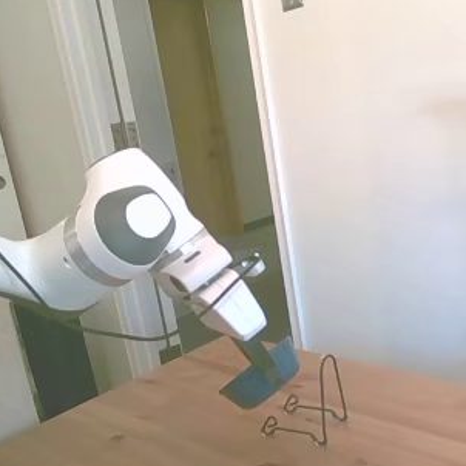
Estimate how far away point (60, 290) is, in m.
0.655
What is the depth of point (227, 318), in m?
0.684
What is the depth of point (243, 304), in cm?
69.1
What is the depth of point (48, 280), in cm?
65.2
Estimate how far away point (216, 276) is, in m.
0.697
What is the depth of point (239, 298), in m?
0.690
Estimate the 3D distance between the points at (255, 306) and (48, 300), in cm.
22.6
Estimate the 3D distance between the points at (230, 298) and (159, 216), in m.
0.120
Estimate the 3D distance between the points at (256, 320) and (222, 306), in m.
0.043
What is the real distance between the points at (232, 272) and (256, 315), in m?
0.057
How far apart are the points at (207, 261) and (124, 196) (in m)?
0.116
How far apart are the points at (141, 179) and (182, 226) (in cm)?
7.2
